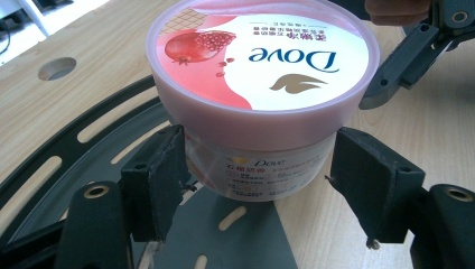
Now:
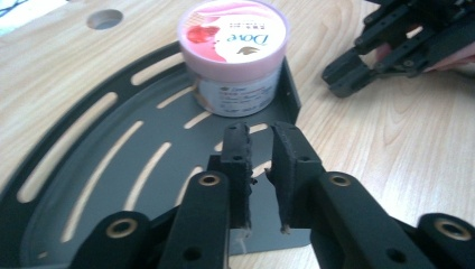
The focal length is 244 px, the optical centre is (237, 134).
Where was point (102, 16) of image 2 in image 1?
[56, 65]
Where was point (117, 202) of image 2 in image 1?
out of view
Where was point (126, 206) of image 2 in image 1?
out of view
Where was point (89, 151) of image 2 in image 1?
[35, 224]
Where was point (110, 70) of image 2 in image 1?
[62, 123]
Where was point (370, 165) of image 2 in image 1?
hidden
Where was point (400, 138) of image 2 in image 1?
hidden
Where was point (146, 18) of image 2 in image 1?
[101, 61]
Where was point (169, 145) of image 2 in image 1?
hidden
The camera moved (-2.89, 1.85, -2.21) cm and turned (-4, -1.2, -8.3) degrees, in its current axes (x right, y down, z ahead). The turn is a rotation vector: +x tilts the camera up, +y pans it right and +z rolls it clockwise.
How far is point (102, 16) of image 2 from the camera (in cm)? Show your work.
Same point in image 1: (56, 65)
Lens distortion: small
With the camera's turn undone = (56, 65) rotated by (4, 1.2, 8.3) degrees = (72, 22)
Disparity in x = 72 − 102 = -30 px
Pixels from centre = 72 − 237 = -165 px
Depth = (focal length × move right − pixels from centre × move ahead) / disparity = (244 × (-2.89) − (-165) × (-2.21)) / (-30) = (-705.16 − 364.65) / (-30) = -1069.81 / (-30) = 35.7 cm
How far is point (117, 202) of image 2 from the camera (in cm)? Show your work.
Same point in image 1: out of view, so can't triangulate
Depth ≈ 19.8 cm
